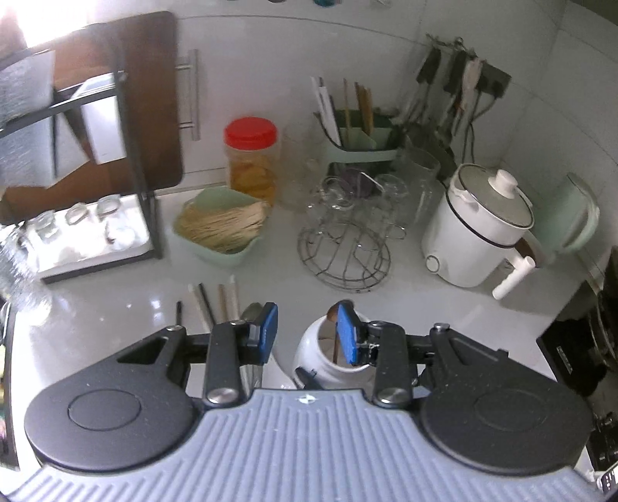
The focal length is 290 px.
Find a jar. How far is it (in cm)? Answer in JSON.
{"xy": [252, 148], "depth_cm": 45.5}
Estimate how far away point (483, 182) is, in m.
0.431
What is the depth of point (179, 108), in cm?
40.1
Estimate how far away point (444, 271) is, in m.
0.503
